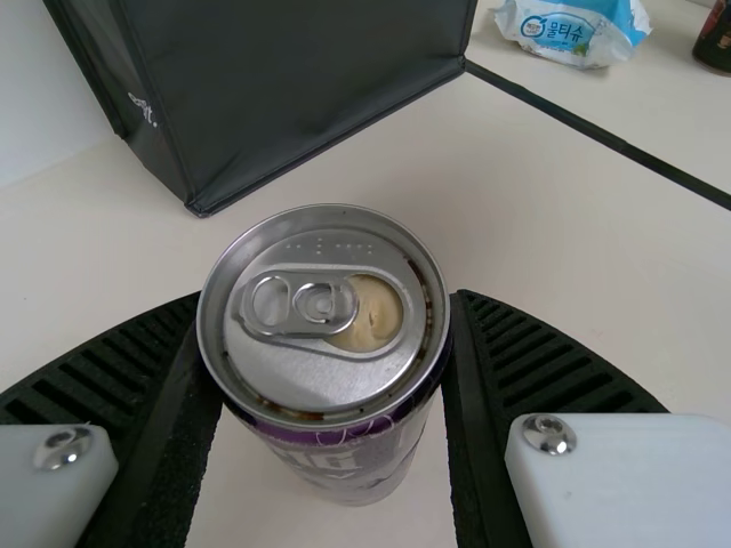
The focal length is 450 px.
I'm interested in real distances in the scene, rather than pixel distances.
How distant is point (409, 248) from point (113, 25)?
0.206m

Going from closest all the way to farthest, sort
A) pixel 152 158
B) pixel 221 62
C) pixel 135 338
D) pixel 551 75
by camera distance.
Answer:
pixel 135 338
pixel 221 62
pixel 152 158
pixel 551 75

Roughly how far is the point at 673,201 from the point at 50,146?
45.8 cm

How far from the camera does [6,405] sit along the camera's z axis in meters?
0.077

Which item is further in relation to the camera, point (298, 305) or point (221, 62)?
point (221, 62)

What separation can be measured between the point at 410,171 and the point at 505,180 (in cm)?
6.9

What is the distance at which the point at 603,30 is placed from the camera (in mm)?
390

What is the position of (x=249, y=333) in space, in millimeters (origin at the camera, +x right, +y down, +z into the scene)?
(-27, 15, 102)

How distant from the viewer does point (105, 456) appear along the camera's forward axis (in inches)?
2.72

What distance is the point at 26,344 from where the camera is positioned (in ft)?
0.812

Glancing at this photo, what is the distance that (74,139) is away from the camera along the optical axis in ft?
1.121

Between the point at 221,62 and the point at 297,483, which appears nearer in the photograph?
the point at 297,483

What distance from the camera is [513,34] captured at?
0.423m

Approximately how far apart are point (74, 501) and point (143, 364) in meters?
0.034

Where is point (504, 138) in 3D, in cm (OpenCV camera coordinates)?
(10.9, -10.0, 34.8)

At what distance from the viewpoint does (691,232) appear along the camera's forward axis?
0.296 meters

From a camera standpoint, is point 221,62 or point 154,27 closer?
point 154,27

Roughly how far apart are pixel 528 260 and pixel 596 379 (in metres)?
0.207

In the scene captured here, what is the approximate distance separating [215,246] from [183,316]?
18.7 centimetres

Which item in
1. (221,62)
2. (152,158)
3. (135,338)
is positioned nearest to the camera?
(135,338)

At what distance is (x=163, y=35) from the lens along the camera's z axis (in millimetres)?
224

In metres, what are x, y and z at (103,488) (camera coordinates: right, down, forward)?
(-0.040, 0.034, 0.068)

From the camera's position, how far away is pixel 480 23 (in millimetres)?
447
